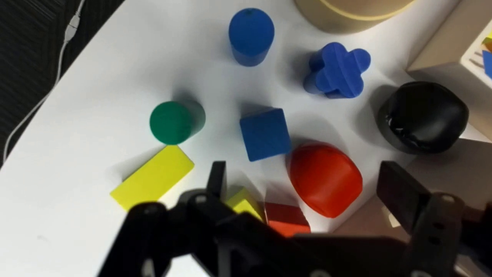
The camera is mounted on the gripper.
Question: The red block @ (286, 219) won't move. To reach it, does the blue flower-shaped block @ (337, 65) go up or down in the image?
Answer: Down.

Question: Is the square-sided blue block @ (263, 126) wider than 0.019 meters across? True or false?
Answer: True.

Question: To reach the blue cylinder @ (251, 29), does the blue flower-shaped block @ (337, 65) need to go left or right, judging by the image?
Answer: Left.

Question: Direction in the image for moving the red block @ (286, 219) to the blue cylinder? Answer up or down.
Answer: Up.

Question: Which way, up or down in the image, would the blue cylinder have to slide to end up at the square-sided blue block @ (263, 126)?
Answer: Down.

